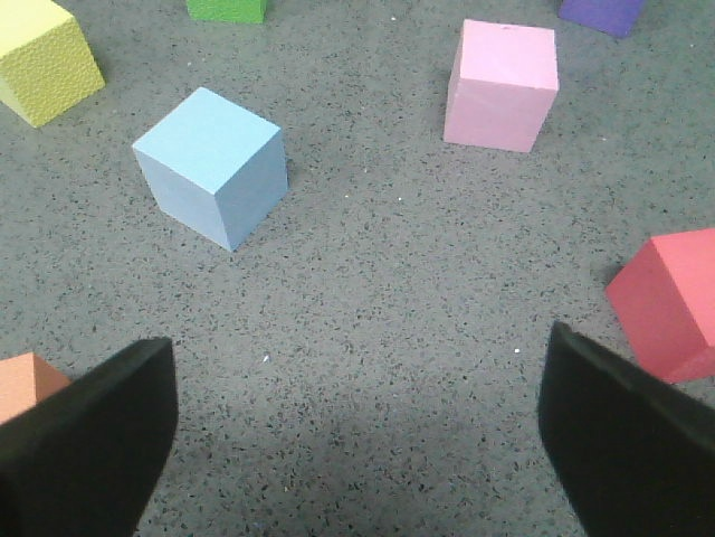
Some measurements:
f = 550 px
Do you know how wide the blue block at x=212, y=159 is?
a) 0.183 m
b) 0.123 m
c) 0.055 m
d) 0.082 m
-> d)
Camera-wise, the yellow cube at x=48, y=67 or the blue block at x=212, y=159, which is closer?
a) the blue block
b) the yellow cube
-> a)
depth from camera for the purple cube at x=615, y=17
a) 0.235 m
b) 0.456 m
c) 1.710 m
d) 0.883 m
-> b)
